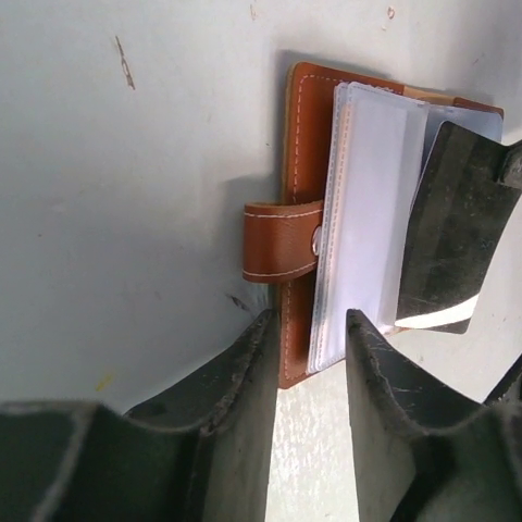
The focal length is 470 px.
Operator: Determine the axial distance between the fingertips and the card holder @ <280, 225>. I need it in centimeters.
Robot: 1.0 cm
